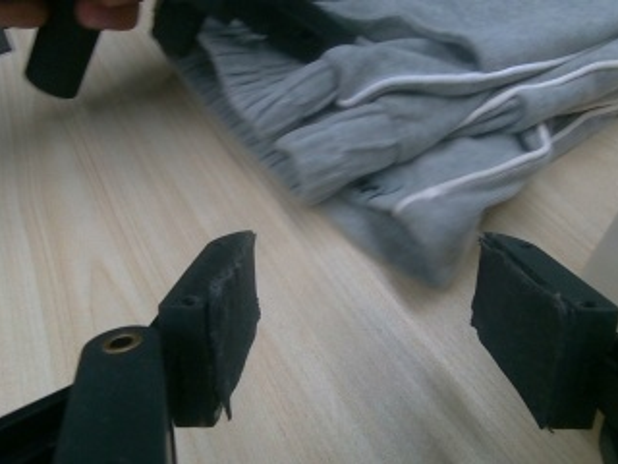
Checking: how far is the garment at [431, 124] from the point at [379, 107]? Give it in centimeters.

2.1 cm

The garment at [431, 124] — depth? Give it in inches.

6.2 in

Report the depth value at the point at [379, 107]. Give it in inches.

6.2 in

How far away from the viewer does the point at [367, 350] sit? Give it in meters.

0.135 m

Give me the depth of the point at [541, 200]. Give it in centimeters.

16.1 cm

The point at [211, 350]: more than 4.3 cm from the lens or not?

Yes

